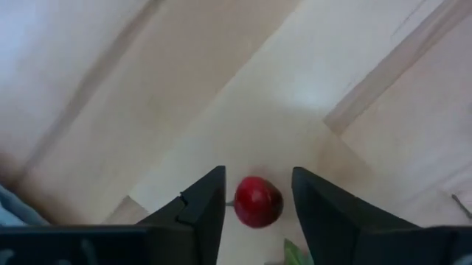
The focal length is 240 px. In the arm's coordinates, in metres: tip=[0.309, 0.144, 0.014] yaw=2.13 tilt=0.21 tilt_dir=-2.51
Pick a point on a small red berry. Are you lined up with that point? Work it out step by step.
Small red berry: pixel (257, 202)
Spot straight below the gripper: (259, 174)
Gap right in the image ≈ -0.001 m
Gap up in the image ≈ -0.010 m
Image right, in the arm's axes = (cos(yaw), sin(yaw)) = (cos(2.13), sin(2.13)) = (-0.531, 0.848)
Image up, in the arm's axes = (-sin(yaw), cos(yaw)) = (-0.848, -0.531)
Move = gap right × image right + gap up × image up = -0.001 × (-0.531, 0.848) + (-0.010) × (-0.848, -0.531) = (0.009, 0.004) m
New position = tip + move = (0.309, 0.144) + (0.009, 0.004) = (0.318, 0.148) m
Distance to move = √(0.009² + 0.004²) = 0.010 m
Lined up (within 0.02 m)? 0.010 < 0.02, so yes
